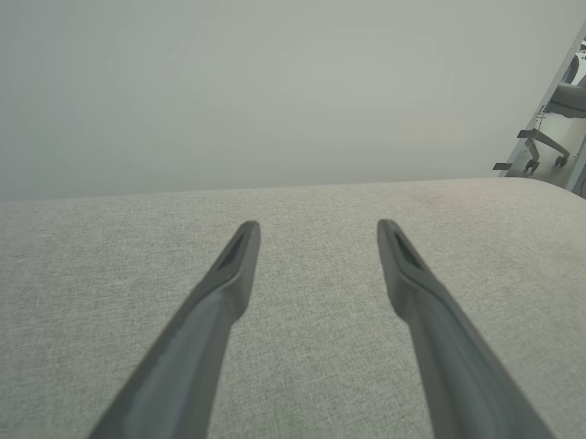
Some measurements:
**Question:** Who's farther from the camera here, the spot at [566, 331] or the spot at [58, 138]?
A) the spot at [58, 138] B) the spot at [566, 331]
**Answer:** A)

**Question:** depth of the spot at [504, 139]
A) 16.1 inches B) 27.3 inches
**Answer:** B)

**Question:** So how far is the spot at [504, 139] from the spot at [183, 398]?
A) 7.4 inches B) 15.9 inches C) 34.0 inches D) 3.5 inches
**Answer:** C)

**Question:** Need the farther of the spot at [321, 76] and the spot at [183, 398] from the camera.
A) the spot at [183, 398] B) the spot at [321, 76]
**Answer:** B)

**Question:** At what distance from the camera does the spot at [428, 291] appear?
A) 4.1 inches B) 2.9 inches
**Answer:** B)

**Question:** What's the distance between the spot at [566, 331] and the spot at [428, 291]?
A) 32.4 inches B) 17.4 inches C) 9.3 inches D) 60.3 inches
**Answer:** C)

